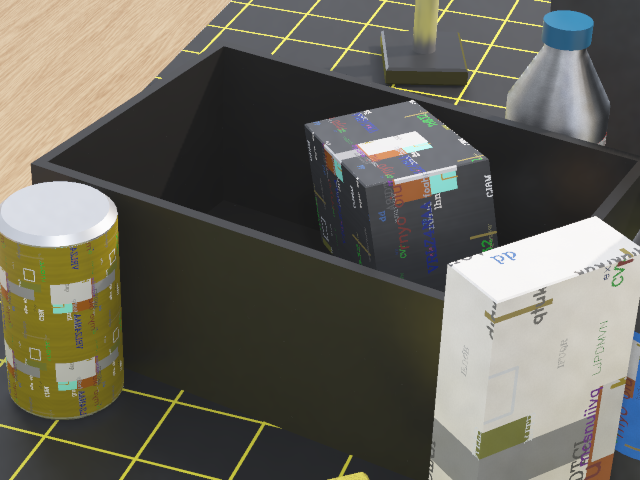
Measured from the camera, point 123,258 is 90.7 centimeters away.
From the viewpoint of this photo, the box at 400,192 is 85.4 centimeters away.
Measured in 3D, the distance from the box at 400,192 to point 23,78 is 242.3 centimeters.
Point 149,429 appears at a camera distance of 90.0 centimeters.
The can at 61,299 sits 85.7 centimeters from the camera.
